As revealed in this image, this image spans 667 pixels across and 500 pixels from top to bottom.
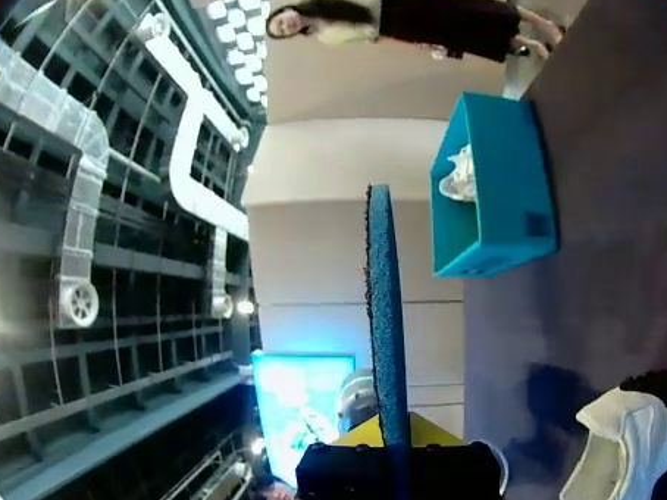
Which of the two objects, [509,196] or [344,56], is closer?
[509,196]

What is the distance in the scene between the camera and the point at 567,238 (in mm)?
371

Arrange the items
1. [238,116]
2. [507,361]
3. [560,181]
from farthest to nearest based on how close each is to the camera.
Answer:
[238,116]
[507,361]
[560,181]

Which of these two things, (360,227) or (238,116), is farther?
(238,116)

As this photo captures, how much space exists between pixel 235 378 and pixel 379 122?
588.3cm

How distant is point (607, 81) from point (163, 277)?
5939mm

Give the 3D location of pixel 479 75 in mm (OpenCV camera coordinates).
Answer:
(927, -1280, 1761)

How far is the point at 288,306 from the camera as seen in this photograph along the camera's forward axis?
6.888 ft

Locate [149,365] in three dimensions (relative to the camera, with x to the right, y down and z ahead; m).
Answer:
(-3.340, 1.780, 4.460)

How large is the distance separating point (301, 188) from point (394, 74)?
100.5cm

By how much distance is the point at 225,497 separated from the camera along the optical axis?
4.873 metres

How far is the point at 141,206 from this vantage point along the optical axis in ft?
14.282

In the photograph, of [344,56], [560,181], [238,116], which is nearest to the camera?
[560,181]

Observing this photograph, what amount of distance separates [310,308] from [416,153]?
124.3 centimetres

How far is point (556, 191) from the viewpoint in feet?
1.324

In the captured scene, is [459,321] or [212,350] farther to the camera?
[212,350]

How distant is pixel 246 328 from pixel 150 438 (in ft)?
10.987

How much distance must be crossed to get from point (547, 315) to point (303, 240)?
1.625 metres

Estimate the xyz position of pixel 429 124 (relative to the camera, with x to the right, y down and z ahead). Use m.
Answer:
(0.649, -0.940, 2.059)

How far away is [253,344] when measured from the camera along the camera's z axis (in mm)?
6594

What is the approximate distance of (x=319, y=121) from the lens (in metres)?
2.179

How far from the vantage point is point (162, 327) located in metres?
4.902

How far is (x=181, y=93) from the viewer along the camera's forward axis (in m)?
4.246
